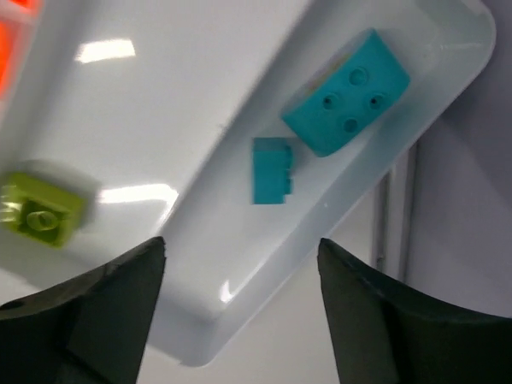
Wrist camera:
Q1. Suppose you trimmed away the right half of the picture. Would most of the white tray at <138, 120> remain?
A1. yes

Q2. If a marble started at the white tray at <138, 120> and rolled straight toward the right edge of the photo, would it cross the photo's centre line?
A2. yes

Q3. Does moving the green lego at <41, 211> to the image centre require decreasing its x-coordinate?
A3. no

